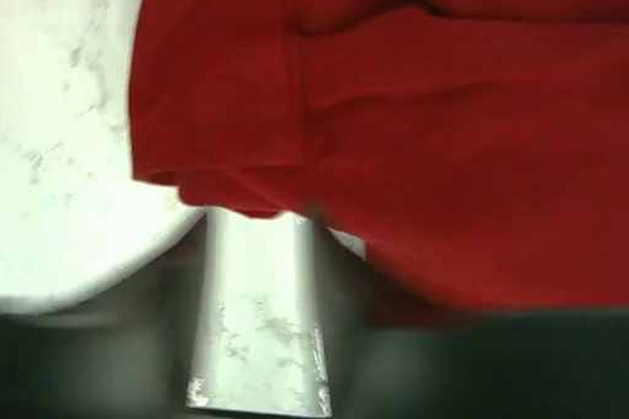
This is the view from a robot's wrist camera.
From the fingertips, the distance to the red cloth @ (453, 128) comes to 11.6 cm.
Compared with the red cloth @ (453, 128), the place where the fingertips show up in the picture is lower.
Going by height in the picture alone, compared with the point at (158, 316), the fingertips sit higher.
